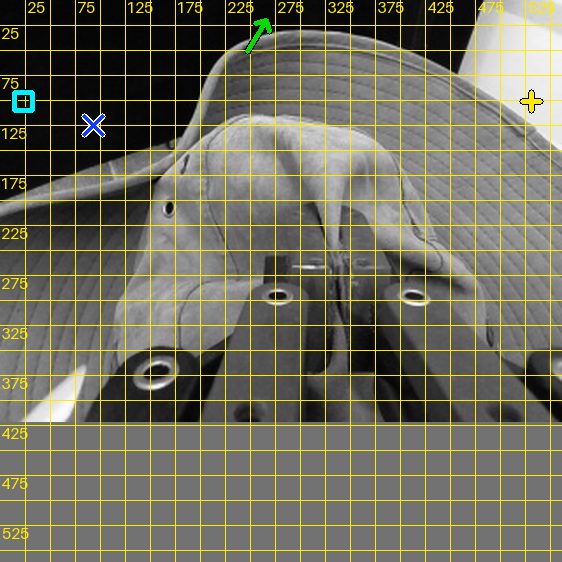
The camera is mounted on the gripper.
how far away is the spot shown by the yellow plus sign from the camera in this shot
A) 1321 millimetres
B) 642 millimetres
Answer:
A
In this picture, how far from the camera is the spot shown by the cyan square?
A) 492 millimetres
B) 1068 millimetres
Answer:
B
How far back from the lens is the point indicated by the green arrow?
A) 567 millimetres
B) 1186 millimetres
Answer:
B
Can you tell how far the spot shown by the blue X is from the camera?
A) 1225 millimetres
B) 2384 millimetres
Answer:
A
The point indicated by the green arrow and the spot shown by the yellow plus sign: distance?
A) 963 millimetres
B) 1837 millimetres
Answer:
A
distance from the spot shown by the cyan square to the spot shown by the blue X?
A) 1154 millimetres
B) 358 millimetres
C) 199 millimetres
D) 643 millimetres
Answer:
C
